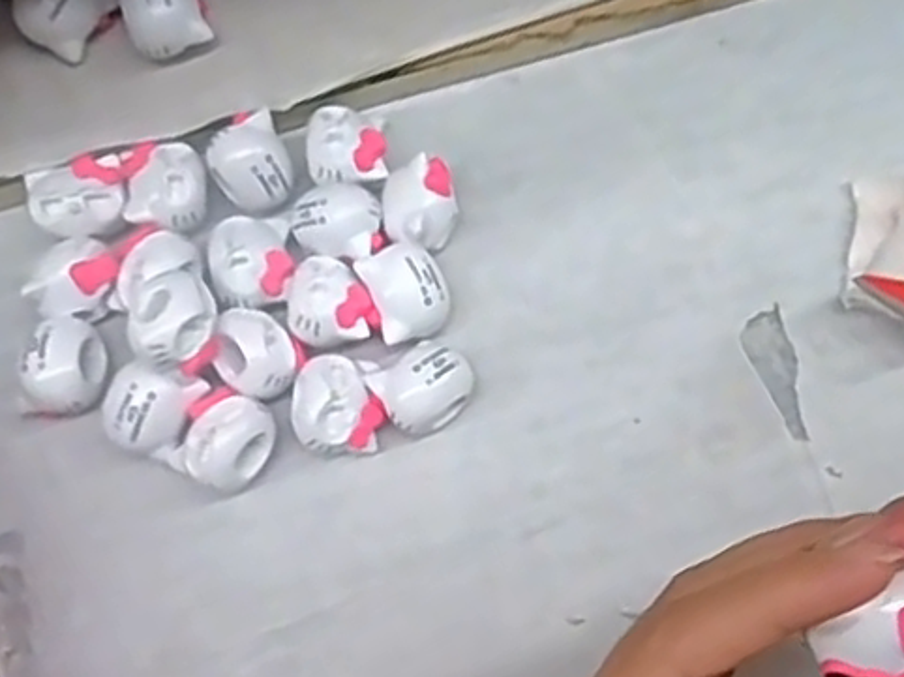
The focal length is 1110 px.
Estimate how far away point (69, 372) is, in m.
0.286
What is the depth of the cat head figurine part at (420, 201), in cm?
31.5
